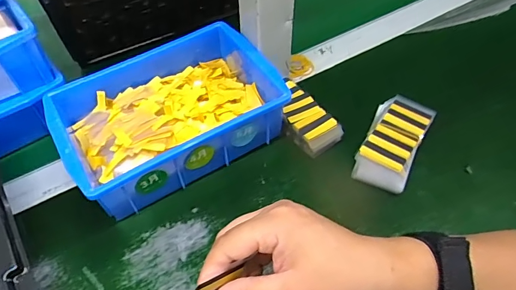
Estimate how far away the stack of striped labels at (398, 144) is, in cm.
38.4
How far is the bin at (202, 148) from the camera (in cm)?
39.2
